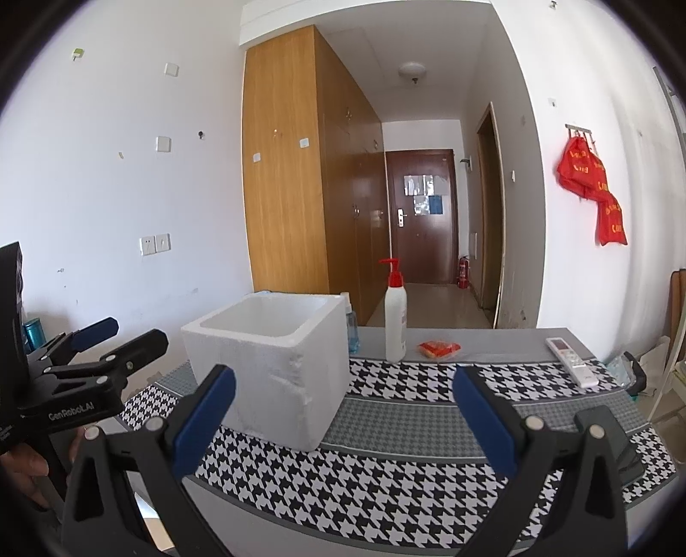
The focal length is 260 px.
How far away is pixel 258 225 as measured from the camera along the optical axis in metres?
1.660

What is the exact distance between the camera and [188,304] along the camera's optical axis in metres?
1.245

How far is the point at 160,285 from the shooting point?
1.065 metres

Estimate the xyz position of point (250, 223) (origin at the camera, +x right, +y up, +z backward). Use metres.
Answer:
(-0.637, 0.464, -1.679)

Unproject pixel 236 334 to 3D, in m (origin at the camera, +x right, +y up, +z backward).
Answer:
(-0.119, -0.048, -0.273)

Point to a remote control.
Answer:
(571, 361)

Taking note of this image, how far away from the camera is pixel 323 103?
139.1 centimetres

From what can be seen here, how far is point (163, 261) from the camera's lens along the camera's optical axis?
1.077 m

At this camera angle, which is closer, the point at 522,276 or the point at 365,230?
the point at 522,276

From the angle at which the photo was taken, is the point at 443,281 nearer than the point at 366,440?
No

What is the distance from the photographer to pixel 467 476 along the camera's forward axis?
21.9 centimetres

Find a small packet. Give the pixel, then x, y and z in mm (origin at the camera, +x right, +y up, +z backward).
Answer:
[439,347], at (189, -110, -484)

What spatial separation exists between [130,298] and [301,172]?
3.877 feet

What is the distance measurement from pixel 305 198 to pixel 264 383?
1421 millimetres

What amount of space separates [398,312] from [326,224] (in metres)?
1.192

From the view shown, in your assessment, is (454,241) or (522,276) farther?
(454,241)

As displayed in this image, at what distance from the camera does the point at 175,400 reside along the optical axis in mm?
379

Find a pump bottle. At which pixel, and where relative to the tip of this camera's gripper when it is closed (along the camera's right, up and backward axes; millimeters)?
[395, 318], offset (94, -13, -338)

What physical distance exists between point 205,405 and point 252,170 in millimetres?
1800

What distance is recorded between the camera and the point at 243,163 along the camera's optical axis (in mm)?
1564
